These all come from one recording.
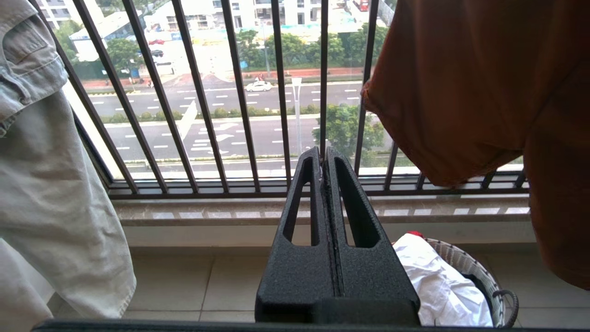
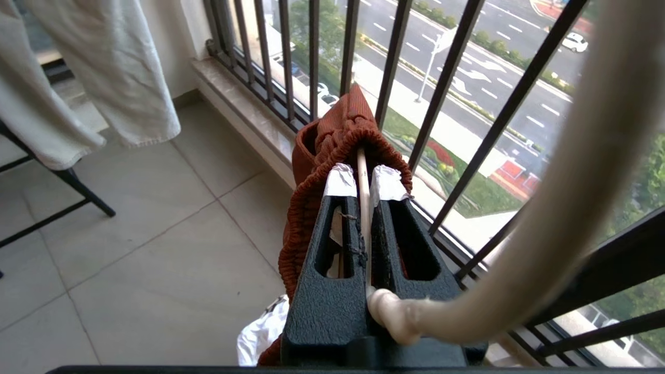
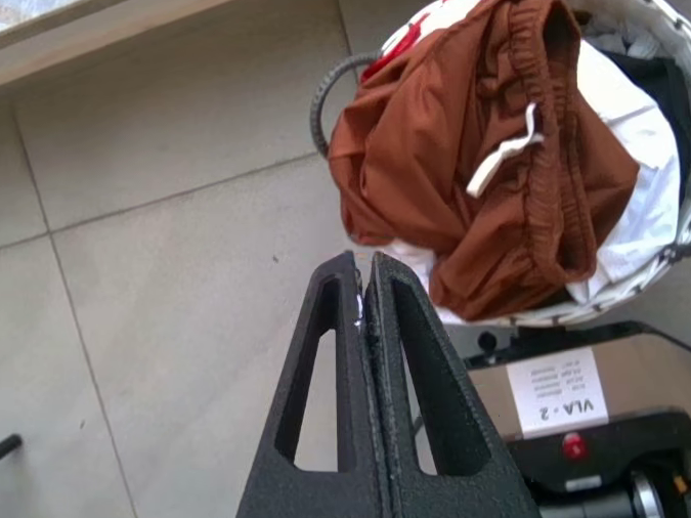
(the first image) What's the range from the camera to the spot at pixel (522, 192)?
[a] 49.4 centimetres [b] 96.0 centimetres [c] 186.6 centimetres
b
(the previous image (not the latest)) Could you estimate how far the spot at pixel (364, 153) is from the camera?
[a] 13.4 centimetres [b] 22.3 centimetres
a
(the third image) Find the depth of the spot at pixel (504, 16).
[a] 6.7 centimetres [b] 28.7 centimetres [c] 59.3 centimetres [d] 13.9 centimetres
c
